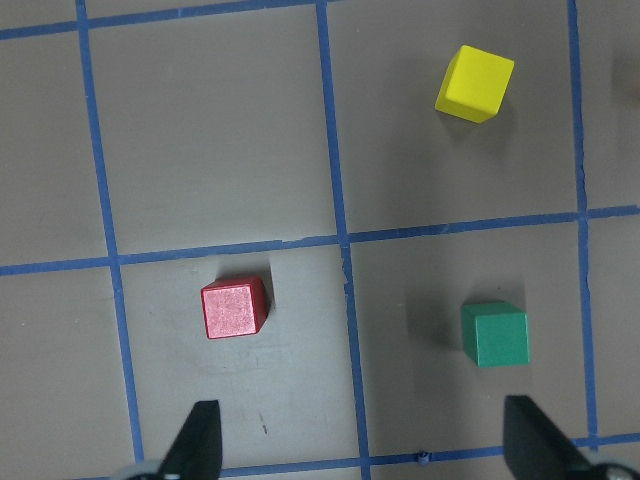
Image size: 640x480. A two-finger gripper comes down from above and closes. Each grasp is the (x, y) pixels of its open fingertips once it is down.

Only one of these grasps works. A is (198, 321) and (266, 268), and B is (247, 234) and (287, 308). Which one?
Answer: A

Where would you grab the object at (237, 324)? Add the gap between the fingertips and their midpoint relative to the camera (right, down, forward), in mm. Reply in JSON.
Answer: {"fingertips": [[201, 308], [272, 300]], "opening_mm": 74, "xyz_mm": [-86, 63, 468]}

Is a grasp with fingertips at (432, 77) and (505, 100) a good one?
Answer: Yes

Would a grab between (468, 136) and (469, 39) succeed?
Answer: Yes

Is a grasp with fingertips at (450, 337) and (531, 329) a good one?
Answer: Yes

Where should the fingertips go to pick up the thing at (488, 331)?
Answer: [[460, 362], [522, 297]]

